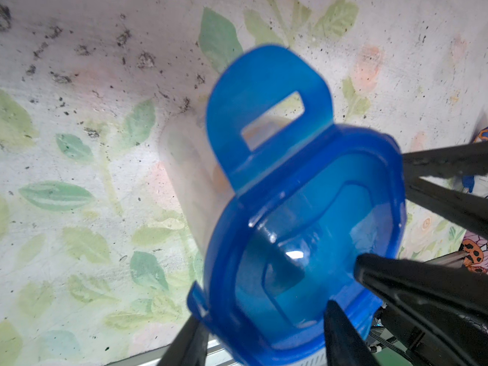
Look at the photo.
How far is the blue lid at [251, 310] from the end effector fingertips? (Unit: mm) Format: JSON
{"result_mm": 10}

